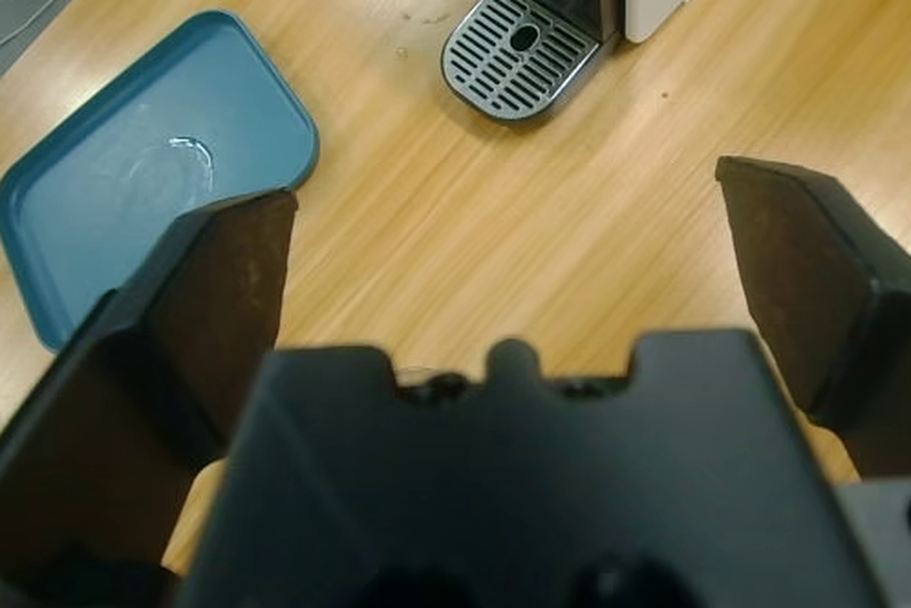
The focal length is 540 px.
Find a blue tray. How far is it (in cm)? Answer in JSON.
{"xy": [200, 123], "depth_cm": 39.5}
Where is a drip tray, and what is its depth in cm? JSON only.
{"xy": [514, 55], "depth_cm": 33.0}
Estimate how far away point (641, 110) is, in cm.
33.3
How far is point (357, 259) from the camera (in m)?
0.35
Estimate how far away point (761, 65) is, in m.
0.33
